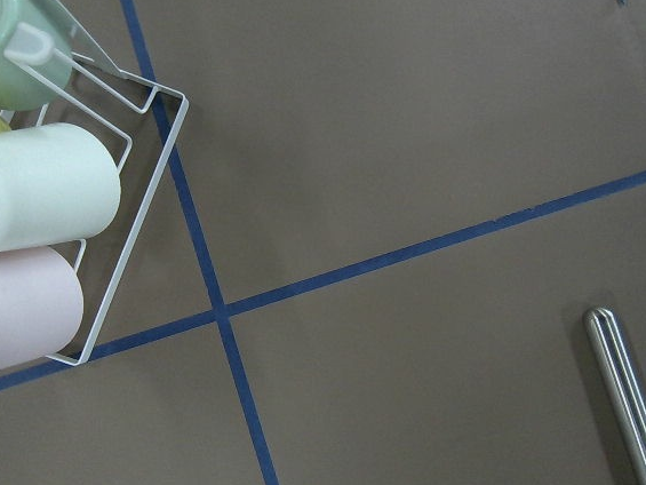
Question: How far does pixel [29, 52] lie from the point of view of this shot in centimetres? Tell me briefly.
Answer: Roughly 28.7 cm from the viewpoint.

Question: I want to know how far pixel [382, 132] is from the camera. Report lengths in centimetres. Tell me briefly.
Answer: Roughly 44.0 cm from the viewpoint.

Question: what's the real distance pixel [363, 39] to pixel [29, 52]
Report lengths in centimetres. Answer in a sentence.
Answer: That's roughly 25.7 cm.

Question: I'd like the distance from the camera to pixel [390, 100]. Report lengths in centimetres. Answer in a sentence.
Answer: Pixel [390, 100] sits about 44.2 cm away.

